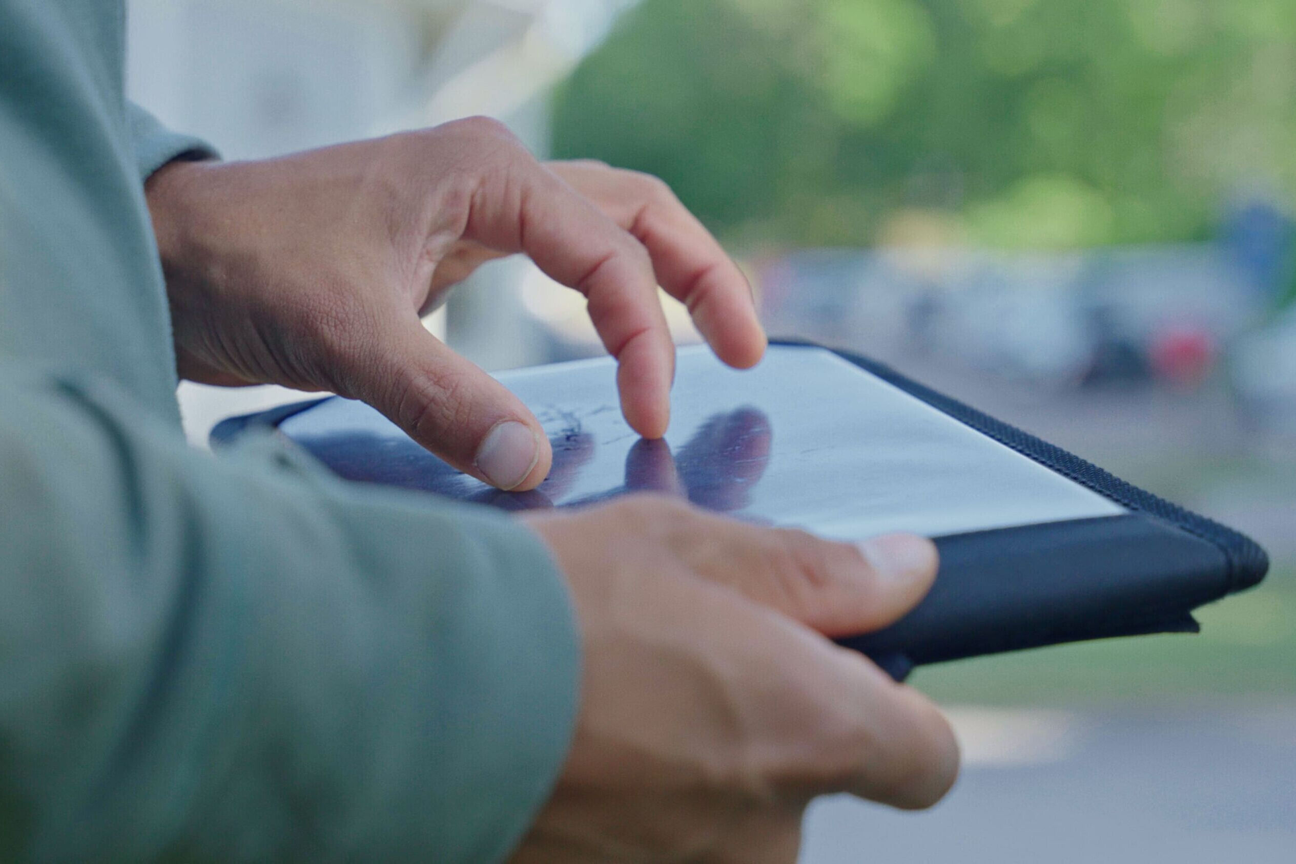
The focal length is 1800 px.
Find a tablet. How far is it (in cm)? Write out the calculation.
Pixel: (851, 483)
Edges: (229, 421), (1264, 569)
Size in the image = √((1264 - 229)² + (569 - 421)²) = 1046 px
Actual size ≈ 26.4 cm
Distance = focal length × actual size / size in the image = 1800 × 26.4 / 1046 = 45.4 cm
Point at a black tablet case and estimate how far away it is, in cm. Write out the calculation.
Pixel: (973, 568)
Edges: (227, 420), (1253, 583)
Size in the image = √((1253 - 227)² + (583 - 420)²) = 1039 px
Actual size ≈ 23.7 cm
Distance = focal length × actual size / size in the image = 1800 × 23.7 / 1039 = 41.1 cm
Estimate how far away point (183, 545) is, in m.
0.339
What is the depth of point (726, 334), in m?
0.604
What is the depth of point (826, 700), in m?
0.369
